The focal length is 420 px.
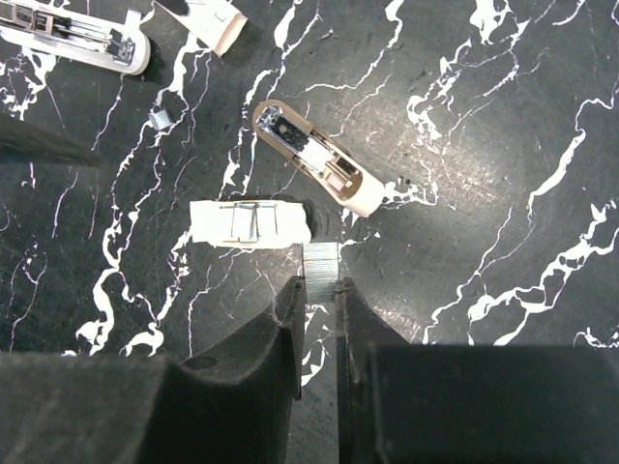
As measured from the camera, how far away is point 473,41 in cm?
25.4

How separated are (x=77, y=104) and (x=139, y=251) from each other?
0.112 m

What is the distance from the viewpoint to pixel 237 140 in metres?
0.290

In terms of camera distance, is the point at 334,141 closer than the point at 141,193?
Yes

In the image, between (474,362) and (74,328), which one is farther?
(74,328)

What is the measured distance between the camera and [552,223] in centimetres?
25.8

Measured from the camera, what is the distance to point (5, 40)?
1.022 feet

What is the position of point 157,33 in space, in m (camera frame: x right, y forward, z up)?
(-0.102, 0.291, 0.134)

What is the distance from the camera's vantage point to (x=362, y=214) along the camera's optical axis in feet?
0.726

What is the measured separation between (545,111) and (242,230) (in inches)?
8.18

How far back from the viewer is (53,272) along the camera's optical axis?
0.329 metres

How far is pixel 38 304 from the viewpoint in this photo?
33.5 cm

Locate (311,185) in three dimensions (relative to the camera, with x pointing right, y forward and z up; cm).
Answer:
(0.2, 28.4, 3.1)

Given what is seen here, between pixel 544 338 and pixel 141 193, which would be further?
pixel 141 193

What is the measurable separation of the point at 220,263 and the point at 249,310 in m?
0.040

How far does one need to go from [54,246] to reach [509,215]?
32.6cm

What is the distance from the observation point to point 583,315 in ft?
0.858
